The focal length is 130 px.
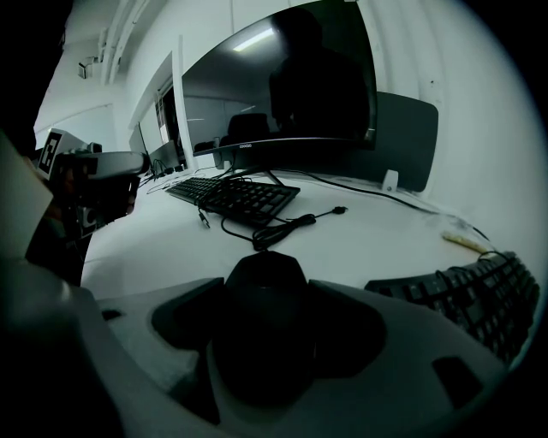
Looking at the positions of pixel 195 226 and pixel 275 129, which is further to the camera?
pixel 275 129

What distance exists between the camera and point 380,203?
0.755ft

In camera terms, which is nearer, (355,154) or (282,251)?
(282,251)

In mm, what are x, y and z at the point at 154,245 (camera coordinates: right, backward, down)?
(-191, -168, 45)

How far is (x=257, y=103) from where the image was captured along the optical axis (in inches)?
10.01

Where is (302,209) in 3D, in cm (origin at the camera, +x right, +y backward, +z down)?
(5.8, -23.1, -1.8)

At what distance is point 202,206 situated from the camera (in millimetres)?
242

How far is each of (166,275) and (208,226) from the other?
0.097m

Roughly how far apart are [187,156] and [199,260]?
0.962 m

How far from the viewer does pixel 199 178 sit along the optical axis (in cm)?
41.6

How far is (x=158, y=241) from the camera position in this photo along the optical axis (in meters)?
0.177

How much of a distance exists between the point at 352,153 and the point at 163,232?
19.12 inches

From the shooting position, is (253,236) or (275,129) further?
(275,129)

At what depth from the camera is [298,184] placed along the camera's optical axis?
1.112 ft

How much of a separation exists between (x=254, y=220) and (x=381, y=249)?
176 millimetres

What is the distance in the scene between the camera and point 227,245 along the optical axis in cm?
16.7

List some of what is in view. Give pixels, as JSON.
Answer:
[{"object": "mouse", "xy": [265, 269]}]

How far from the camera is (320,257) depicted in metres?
0.141
